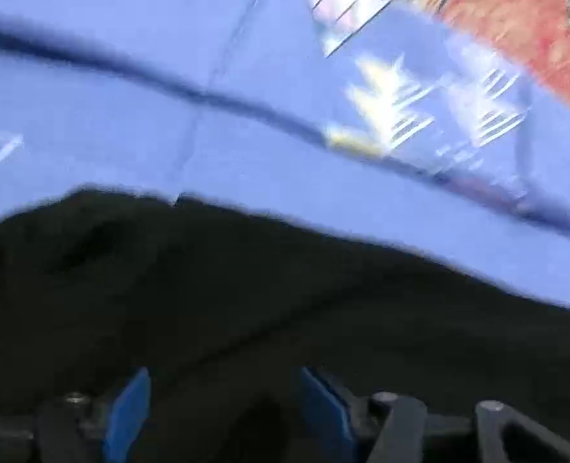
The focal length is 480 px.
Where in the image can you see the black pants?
(283, 309)

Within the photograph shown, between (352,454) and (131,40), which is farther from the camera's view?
(131,40)

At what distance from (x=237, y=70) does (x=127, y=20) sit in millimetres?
90

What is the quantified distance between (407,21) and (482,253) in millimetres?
204

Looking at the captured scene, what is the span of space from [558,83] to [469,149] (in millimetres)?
176

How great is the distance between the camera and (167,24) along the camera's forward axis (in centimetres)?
32.0

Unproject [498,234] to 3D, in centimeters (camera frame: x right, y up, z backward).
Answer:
(16.2, 0.0, -33.7)

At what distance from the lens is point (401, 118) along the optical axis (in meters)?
0.35

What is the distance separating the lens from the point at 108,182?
23.8cm

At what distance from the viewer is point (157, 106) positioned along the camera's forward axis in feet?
0.97

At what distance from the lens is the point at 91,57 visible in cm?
30.1

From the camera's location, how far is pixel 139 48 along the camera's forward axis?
0.31 meters

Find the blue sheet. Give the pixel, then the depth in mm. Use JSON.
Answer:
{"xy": [65, 78], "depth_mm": 286}

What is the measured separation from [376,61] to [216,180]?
7.30 inches

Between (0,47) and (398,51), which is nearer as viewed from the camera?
(0,47)

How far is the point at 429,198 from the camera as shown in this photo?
0.34m

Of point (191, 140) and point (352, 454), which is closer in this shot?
point (352, 454)

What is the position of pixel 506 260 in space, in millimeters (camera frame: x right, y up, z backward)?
(160, -18, -320)

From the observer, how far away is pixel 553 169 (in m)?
0.37
